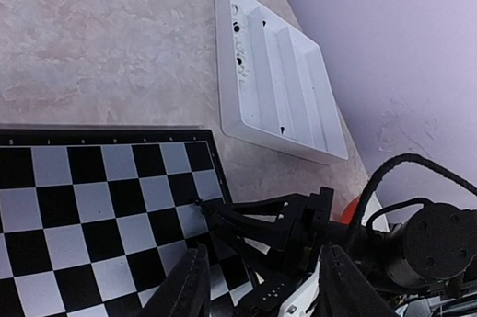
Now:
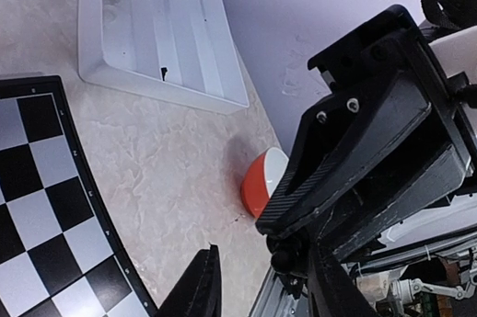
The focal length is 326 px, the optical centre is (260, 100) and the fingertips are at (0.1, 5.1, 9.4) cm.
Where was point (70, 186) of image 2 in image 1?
[216, 202]
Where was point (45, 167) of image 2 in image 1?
[201, 188]
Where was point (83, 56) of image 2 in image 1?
[224, 116]
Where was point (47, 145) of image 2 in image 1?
[203, 174]
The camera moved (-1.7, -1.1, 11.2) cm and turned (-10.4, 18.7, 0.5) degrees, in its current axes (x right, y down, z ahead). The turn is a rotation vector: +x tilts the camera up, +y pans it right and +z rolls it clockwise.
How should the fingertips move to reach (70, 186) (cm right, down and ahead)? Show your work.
In image 1: (216, 202)
Lens distortion: too large to triangulate
Depth ≈ 19.6 cm
Right of the camera ≈ -13.2 cm
Down from the camera ≈ 6.0 cm
From the fingertips = (right, down, depth) - fingertips = (-13.2, 6.0, 19.6) - (0.1, 5.1, 9.4) = (-13.3, 0.9, 10.2) cm
Between the fingers? no
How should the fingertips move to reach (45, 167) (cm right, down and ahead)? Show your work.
In image 1: (201, 188)
Lens distortion: too large to triangulate
Depth ≈ 18.3 cm
Right of the camera ≈ -14.4 cm
Down from the camera ≈ 4.5 cm
From the fingertips = (right, down, depth) - fingertips = (-14.4, 4.5, 18.3) - (0.1, 5.1, 9.4) = (-14.5, -0.6, 8.9) cm
Between the fingers? no
